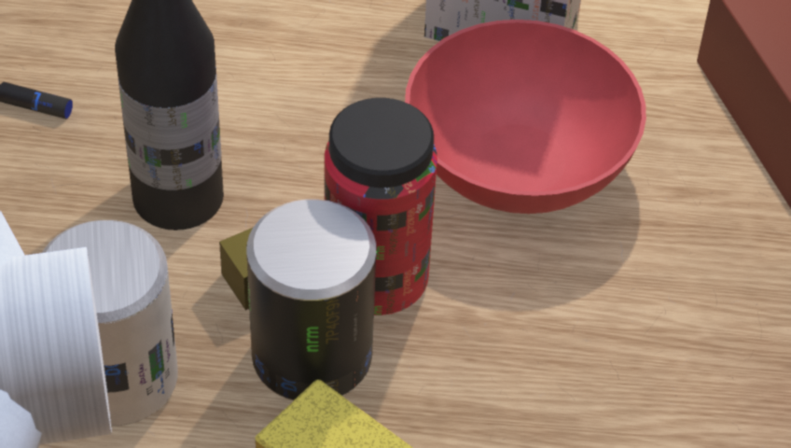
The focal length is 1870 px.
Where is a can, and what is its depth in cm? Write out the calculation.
Position in the image: (311, 297)
Endpoints: (308, 200), (316, 379)
Size in pixels = √((316 - 308)² + (379 - 200)²) = 179 px
True size ≈ 10.6 cm
Depth = focal length × true size / size in pixels = 1870 × 10.6 / 179 = 110.7 cm
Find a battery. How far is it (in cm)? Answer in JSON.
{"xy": [35, 100], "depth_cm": 126.2}
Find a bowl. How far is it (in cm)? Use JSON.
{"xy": [528, 114], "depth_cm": 127.8}
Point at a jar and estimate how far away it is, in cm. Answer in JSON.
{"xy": [387, 190], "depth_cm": 107.8}
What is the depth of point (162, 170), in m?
1.17
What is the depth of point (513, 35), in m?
1.27
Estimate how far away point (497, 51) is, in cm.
127.2
